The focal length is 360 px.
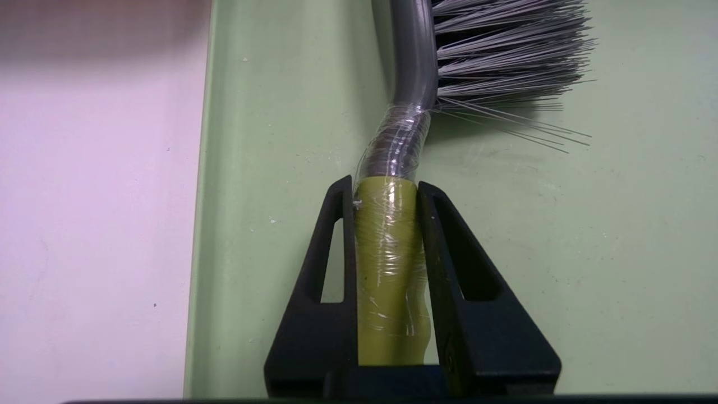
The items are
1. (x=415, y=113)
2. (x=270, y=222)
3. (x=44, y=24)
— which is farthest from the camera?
(x=44, y=24)

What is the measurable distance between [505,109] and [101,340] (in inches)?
8.13

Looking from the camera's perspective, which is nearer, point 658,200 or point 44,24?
point 658,200

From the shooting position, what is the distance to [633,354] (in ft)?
0.461

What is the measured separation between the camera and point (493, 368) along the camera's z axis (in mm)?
66

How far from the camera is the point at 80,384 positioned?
6.06 inches

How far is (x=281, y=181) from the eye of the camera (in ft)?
0.534

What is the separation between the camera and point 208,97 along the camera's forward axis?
166 millimetres

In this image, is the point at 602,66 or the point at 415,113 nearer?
the point at 415,113

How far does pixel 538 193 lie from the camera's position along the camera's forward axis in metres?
0.155

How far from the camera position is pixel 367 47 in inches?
6.82

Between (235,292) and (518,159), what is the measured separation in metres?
0.136

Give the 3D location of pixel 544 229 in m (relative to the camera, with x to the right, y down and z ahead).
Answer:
(0.078, 0.010, 0.152)

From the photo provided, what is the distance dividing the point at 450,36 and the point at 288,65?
0.076 meters

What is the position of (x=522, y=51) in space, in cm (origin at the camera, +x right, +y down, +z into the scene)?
(6.4, -6.0, 14.1)

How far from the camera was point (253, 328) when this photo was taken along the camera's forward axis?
0.151m

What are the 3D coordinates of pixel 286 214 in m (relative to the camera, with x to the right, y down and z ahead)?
(-0.032, 0.004, 0.160)

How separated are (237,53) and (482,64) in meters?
0.115

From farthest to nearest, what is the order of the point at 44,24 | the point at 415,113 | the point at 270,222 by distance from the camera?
the point at 44,24
the point at 270,222
the point at 415,113

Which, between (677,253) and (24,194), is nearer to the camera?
(677,253)

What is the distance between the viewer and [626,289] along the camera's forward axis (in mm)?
145

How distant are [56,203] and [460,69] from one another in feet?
0.639

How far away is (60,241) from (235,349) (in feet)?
0.326
